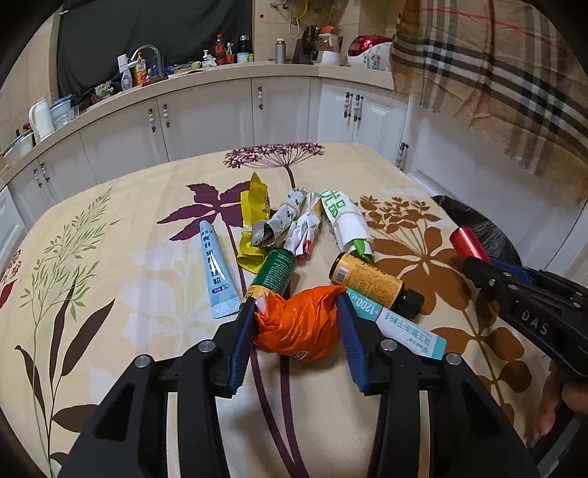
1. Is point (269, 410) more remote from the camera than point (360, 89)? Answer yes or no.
no
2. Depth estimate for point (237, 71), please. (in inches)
The camera is 28.7 inches from point (237, 71).
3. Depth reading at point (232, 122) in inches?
35.9 inches.
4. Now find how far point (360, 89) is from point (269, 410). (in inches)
It's about 37.6 inches.
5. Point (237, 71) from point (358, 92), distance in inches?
Around 20.4 inches, point to point.
